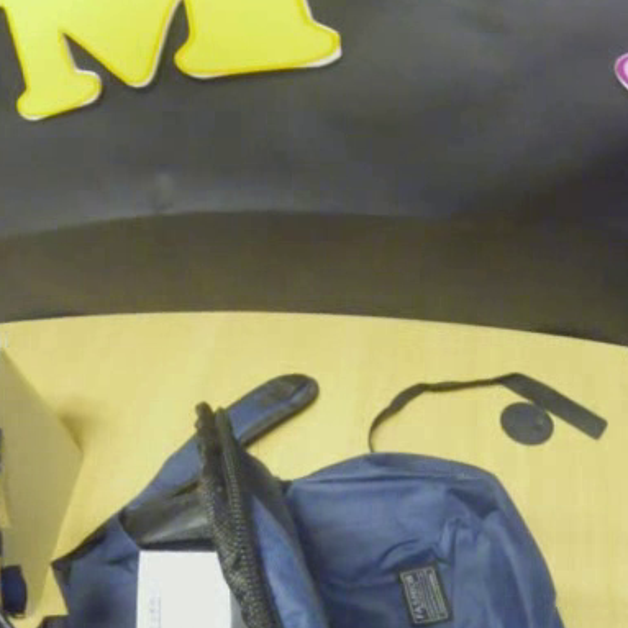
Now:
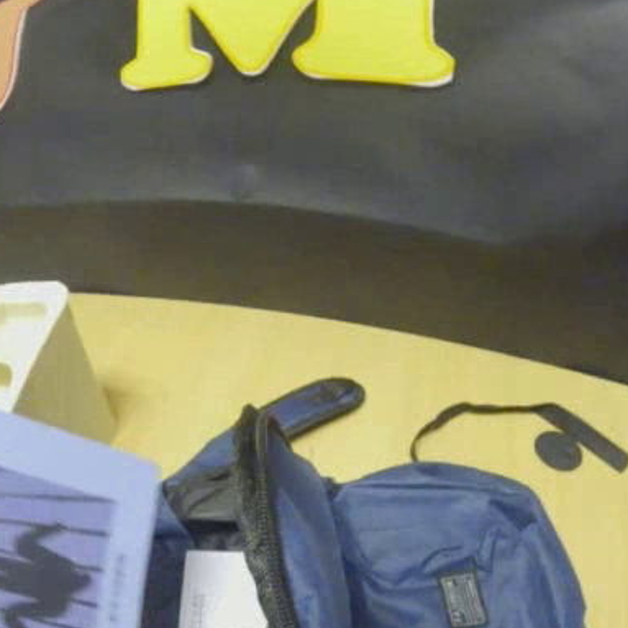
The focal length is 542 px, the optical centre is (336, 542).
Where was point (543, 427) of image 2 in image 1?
[510, 399]
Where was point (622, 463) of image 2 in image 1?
[597, 428]
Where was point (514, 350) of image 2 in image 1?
[475, 320]
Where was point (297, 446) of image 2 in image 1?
[254, 450]
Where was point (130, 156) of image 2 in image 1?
[47, 183]
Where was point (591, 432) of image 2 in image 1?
[561, 399]
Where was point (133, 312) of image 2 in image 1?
[86, 335]
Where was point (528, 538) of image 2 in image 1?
[490, 527]
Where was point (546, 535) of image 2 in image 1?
[510, 521]
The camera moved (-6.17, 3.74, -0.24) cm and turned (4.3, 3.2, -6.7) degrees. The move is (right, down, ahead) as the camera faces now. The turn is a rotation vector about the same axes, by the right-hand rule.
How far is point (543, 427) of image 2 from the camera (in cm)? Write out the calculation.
Match in image 1: (510, 399)
Lens distortion: too large to triangulate
Depth ≈ 57.3 cm
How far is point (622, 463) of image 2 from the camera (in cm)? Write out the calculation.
Match in image 1: (597, 428)
Lens distortion: too large to triangulate
Depth ≈ 54.9 cm
